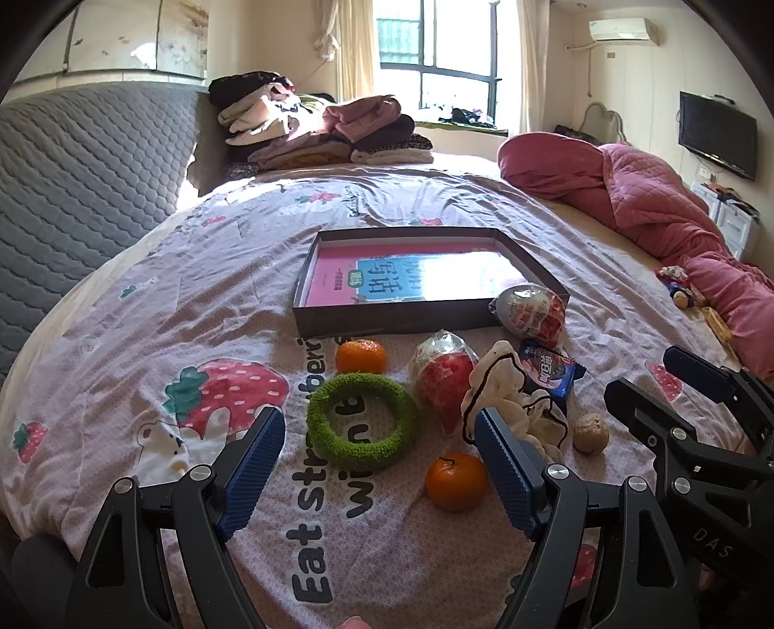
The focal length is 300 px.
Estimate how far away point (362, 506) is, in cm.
16.3
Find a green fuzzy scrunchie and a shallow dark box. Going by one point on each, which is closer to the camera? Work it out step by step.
Green fuzzy scrunchie: at (358, 457), depth ≈ 17.6 cm
Shallow dark box: at (388, 317), depth ≈ 28.4 cm
Comparison: 17.6 < 28.4
Closer to the camera: green fuzzy scrunchie
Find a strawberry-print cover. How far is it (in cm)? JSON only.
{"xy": [334, 545], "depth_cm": 14.4}
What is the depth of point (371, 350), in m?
0.234
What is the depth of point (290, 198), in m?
0.681
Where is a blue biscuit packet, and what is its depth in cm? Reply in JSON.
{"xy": [552, 372], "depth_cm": 21.6}
